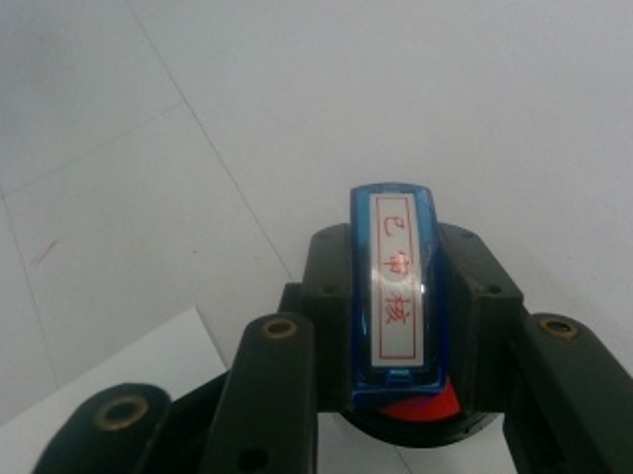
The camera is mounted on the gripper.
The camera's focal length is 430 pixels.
the spot at pixel 544,441 depth from viewpoint = 6.0 cm
deeper of the spot at pixel 44,214 and the spot at pixel 582,121 = the spot at pixel 44,214
estimated 3D distance, the spot at pixel 544,441 to the spot at pixel 16,392 = 17.9 cm
camera-to-spot at pixel 16,392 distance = 16.5 cm
the spot at pixel 600,107 camera range = 17.3 cm
